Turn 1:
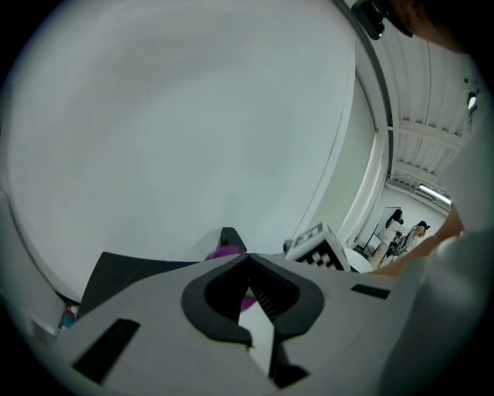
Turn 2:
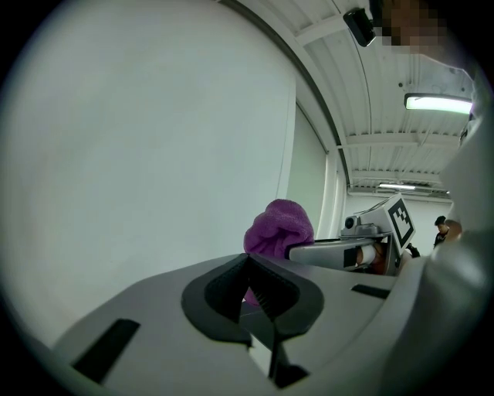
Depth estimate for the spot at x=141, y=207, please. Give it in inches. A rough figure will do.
10 inches
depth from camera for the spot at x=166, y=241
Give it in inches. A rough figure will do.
12 inches
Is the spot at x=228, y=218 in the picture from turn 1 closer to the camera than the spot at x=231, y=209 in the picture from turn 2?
yes
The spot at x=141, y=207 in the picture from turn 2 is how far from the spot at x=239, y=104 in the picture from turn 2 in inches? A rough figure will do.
21 inches
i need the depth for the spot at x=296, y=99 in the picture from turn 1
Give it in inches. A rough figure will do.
12 inches
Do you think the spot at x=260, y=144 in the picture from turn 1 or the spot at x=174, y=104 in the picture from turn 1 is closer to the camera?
the spot at x=174, y=104 in the picture from turn 1
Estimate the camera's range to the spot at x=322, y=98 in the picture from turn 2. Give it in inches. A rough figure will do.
46 inches
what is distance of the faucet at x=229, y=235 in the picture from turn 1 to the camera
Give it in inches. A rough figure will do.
13 inches
